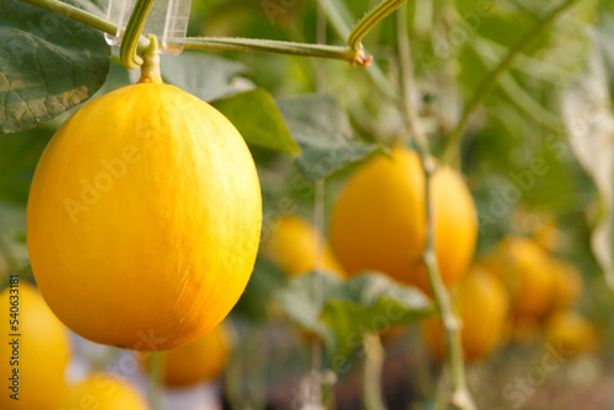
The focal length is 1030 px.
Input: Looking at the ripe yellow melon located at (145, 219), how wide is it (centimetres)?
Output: 13.7
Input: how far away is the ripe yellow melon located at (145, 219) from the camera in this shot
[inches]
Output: 23.5
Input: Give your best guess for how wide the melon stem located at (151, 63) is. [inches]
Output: 0.4
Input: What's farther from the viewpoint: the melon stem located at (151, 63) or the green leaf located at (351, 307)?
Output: green leaf
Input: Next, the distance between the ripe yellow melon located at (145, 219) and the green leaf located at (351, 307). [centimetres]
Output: 50.3
